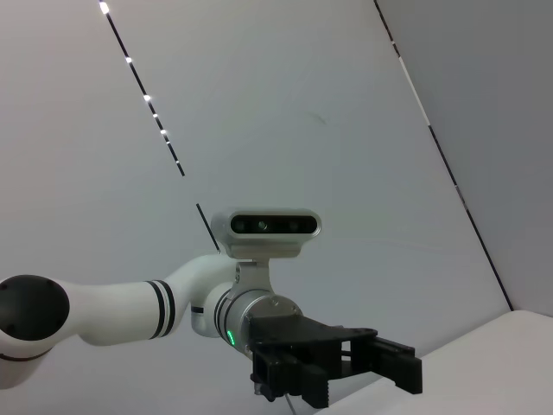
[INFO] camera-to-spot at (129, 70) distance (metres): 0.76
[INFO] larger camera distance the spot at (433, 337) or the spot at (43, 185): spot at (433, 337)
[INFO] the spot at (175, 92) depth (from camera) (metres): 0.78
